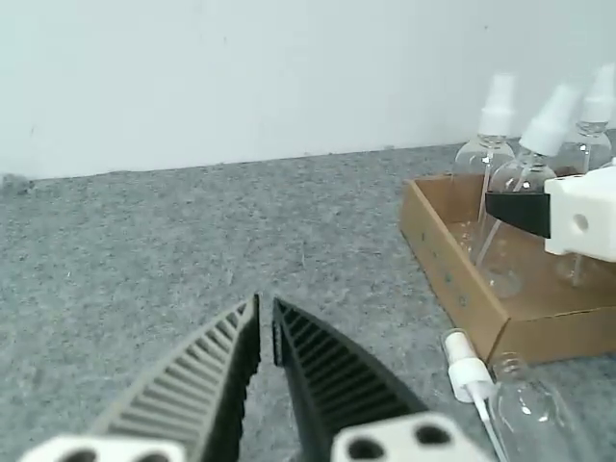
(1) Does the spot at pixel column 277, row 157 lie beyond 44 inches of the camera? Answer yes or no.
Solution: no
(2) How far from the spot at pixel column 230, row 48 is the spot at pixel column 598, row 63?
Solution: 16.8 inches
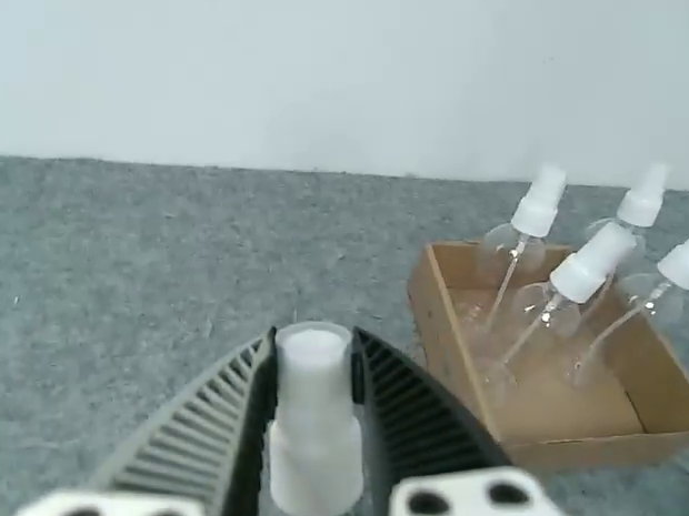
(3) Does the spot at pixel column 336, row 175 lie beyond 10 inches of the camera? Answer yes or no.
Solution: yes
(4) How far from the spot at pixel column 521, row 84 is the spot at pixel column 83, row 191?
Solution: 15.7 inches
